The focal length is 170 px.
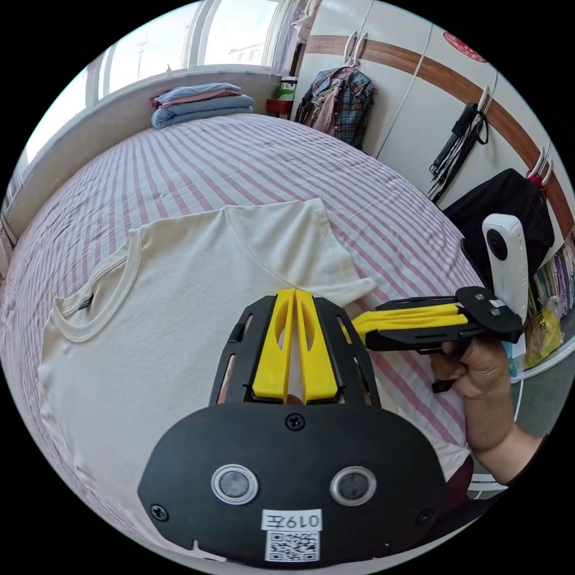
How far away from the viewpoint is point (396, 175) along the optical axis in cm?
47.0

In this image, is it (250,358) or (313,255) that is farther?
(313,255)

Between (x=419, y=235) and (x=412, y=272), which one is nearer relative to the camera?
(x=412, y=272)

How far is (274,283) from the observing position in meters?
0.199

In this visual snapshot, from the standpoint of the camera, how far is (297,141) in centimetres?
48.1

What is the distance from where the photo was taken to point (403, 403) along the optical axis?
0.156 m

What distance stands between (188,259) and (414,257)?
0.392 metres

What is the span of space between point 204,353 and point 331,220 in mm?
270

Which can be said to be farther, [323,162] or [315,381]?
[323,162]

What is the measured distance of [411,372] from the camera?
0.598ft

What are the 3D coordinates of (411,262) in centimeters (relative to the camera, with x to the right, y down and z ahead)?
(23.1, -5.8, 27.3)

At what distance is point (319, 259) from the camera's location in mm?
225

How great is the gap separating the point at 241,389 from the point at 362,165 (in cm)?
67.4

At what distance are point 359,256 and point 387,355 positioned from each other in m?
0.148

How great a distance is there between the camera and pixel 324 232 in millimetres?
251

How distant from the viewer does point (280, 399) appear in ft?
0.200

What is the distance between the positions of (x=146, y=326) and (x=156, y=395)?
0.254 feet

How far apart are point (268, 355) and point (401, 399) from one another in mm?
196

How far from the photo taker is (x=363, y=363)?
0.237 feet

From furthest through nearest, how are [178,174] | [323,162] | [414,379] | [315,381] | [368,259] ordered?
1. [323,162]
2. [178,174]
3. [368,259]
4. [414,379]
5. [315,381]

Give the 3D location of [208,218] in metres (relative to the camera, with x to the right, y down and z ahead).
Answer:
(-0.124, -0.112, 0.225)

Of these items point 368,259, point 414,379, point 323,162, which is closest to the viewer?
point 414,379

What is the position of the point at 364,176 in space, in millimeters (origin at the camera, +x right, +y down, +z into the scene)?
(221, -346, 408)
